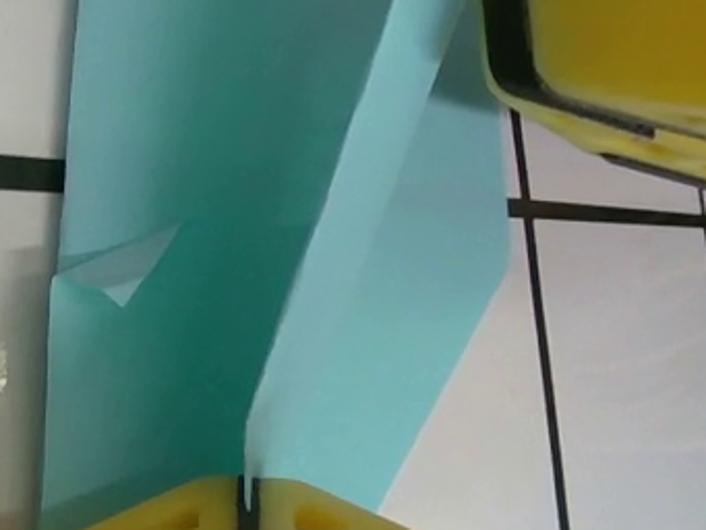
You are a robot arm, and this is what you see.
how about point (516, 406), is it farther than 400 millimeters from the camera nope
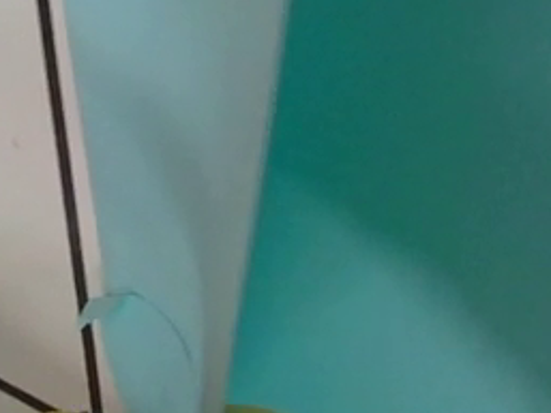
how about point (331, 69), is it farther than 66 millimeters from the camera yep
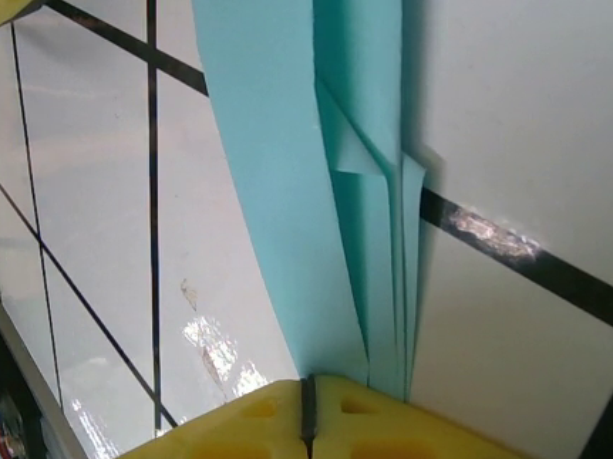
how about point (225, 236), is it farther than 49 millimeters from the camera yep
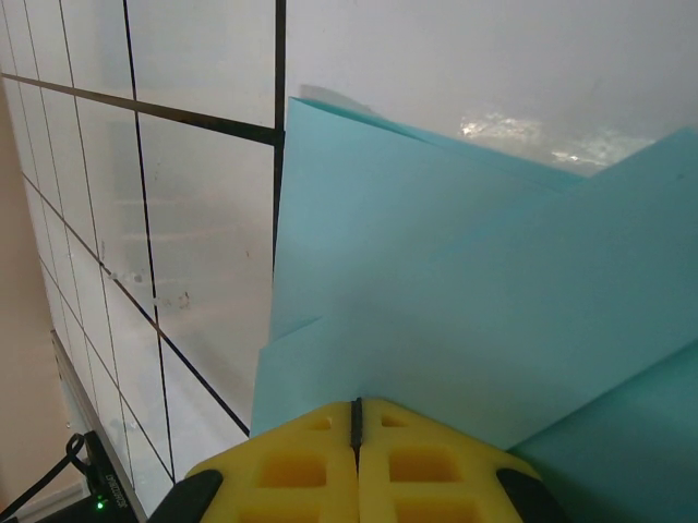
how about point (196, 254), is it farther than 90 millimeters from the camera yep
